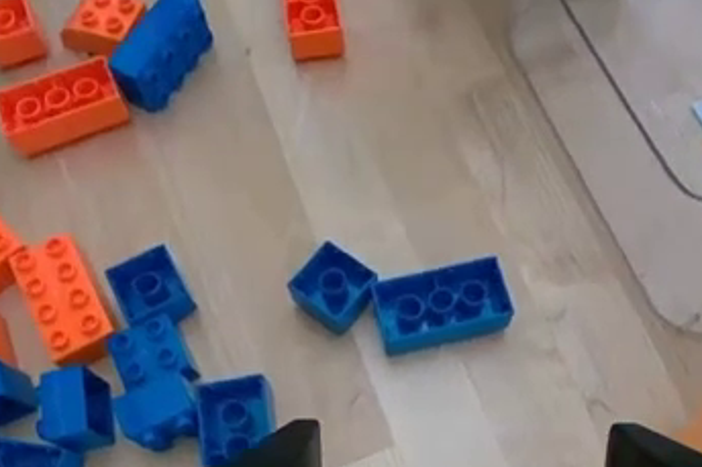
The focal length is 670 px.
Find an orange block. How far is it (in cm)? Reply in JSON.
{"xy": [60, 109], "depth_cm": 35.9}
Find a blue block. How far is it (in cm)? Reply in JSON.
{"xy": [443, 304], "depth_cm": 33.0}
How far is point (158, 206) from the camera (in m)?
0.362
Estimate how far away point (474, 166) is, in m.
0.373
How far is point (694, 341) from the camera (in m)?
0.339
